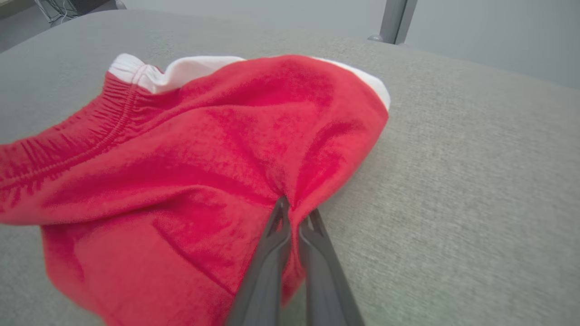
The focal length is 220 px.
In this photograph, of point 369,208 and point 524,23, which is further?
point 524,23

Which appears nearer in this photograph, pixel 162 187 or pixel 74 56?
pixel 162 187

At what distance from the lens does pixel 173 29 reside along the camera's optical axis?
29.9cm

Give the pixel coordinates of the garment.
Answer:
(190, 159)

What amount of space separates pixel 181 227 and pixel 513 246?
16.3 cm

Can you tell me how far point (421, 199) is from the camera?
0.121 meters

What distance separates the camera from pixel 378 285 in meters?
0.098

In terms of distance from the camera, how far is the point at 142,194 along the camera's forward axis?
0.116 meters

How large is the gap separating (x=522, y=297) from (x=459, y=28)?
1.709 ft

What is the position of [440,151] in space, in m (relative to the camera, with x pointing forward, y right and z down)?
(0.140, 0.097, -0.018)

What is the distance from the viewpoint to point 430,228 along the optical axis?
0.111 m

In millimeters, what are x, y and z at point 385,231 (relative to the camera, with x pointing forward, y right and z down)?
(112, 49, 26)

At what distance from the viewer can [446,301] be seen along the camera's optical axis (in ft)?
0.304

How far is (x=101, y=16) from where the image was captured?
386mm

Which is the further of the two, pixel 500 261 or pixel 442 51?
pixel 442 51

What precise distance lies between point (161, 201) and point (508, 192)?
19.2cm

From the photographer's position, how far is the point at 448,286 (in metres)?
0.096

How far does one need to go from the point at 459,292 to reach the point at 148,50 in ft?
1.143
